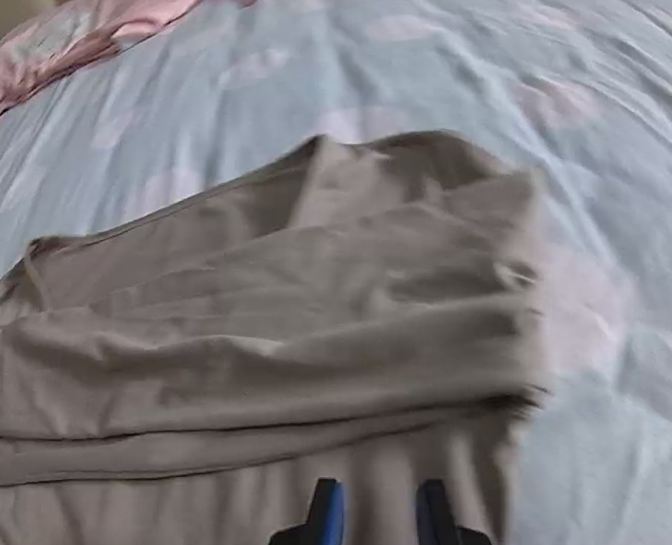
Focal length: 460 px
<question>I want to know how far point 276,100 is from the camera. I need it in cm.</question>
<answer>36.5 centimetres</answer>
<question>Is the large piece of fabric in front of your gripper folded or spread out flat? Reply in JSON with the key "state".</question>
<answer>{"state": "folded"}</answer>
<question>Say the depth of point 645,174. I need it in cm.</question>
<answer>22.8 centimetres</answer>
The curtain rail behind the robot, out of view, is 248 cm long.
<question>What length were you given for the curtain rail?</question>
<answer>248 cm</answer>
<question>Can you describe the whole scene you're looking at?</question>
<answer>A greyish-brown piece of cloth lies partly folded over itself on a pale blue sheet with soft pinkish patches. Some pink fabric is bunched up in the far left corner, and the two dark tips of my gripper show at the near edge.</answer>
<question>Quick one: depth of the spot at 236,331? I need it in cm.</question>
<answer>21.9 centimetres</answer>
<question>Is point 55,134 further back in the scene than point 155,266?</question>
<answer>yes</answer>
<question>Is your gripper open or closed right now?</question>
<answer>It's open.</answer>
